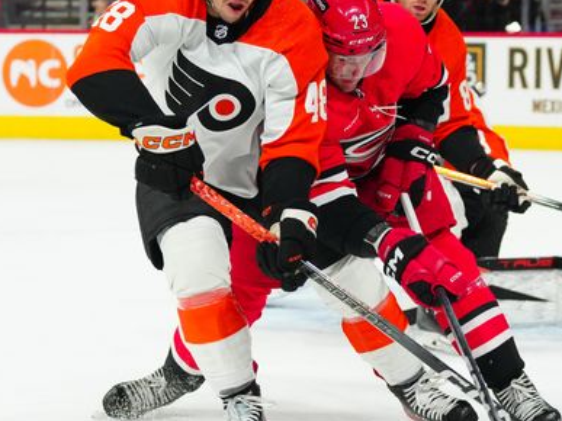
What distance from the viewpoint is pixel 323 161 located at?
19.7ft

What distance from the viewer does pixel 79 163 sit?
16.8 meters

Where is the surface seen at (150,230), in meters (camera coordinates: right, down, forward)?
(-0.25, 0.04, 5.76)

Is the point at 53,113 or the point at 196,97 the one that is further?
the point at 53,113

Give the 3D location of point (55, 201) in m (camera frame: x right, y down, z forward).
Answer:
(-1.04, -0.04, 13.77)

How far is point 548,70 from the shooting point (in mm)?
17291

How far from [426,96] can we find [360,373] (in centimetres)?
104

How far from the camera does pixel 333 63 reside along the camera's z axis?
599cm

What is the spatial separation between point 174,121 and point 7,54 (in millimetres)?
13964

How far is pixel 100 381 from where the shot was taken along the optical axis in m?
7.18

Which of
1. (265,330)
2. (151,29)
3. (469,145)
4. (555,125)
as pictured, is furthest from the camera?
(555,125)

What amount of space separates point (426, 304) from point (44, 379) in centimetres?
162

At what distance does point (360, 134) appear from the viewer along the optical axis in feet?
20.7

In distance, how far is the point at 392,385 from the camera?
619 centimetres

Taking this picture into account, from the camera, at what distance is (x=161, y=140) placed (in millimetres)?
5413

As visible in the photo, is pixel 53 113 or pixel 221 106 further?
pixel 53 113

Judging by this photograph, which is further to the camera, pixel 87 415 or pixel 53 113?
pixel 53 113

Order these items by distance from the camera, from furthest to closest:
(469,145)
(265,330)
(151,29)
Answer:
1. (265,330)
2. (469,145)
3. (151,29)

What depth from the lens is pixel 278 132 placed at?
18.4 feet

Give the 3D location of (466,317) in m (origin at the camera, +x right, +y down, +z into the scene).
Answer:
(0.36, 0.21, 5.85)

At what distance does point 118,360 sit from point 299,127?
213cm

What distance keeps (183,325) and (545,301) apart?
2932mm

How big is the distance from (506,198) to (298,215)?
196 cm
